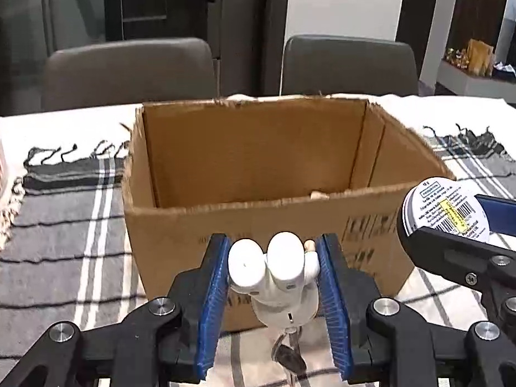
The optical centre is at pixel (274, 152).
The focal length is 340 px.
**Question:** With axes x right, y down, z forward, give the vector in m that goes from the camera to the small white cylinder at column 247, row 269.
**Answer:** (-0.008, 0.036, 0.105)

